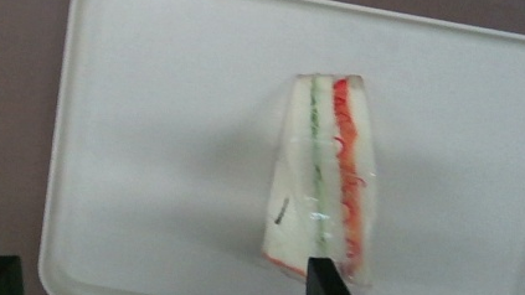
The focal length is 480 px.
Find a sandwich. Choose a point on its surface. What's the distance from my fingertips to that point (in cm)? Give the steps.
Where the fingertips would meet: at (168, 263), depth ~ 16.3 cm
Sandwich: at (325, 179), depth ~ 33.9 cm
Forward = object depth - fingertip depth = 33.9 - 16.3 = 17.6 cm
Right of the fingertips ~ 9.8 cm
Down from the fingertips ~ -0.3 cm
Distance = sqrt(forward**2 + right**2 + down**2) = sqrt(17.6**2 + 9.8**2 + (-0.3)**2) = 20.1 cm
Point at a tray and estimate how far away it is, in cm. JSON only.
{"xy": [140, 179], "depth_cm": 36.6}
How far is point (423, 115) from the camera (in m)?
0.349
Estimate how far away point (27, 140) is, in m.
0.368
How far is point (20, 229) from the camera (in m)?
0.379
